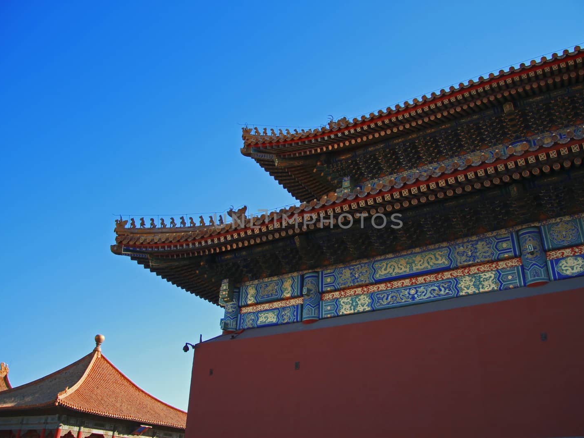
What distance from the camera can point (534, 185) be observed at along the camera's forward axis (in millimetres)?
6836

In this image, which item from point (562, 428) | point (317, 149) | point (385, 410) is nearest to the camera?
point (562, 428)

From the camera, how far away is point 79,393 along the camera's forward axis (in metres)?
20.4

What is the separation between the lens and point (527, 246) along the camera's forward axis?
274 inches

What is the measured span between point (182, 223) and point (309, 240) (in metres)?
2.90

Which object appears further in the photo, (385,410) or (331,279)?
(331,279)

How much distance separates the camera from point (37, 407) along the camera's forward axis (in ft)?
62.0

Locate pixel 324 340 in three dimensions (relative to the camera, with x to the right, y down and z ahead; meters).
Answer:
(0.50, 1.85, 7.79)

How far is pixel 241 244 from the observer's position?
858cm

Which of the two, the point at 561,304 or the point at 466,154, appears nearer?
the point at 561,304

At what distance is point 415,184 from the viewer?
6978mm

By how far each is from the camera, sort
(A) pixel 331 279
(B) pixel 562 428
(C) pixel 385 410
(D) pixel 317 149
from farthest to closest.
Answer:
(D) pixel 317 149
(A) pixel 331 279
(C) pixel 385 410
(B) pixel 562 428

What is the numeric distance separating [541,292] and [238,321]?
5.00 m

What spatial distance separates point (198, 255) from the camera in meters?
9.00

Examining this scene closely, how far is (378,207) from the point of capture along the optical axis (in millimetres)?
7432

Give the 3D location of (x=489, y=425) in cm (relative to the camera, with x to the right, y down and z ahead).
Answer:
(236, 247, 609)

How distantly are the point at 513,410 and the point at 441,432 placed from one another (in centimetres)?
91

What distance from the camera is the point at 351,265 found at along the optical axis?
27.5 ft

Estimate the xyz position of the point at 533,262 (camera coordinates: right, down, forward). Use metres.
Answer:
(3.27, 0.59, 6.89)

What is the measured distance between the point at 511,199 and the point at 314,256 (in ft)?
10.6

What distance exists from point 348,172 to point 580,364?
19.1 ft

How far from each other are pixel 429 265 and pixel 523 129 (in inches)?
136

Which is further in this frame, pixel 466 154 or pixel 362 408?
pixel 466 154
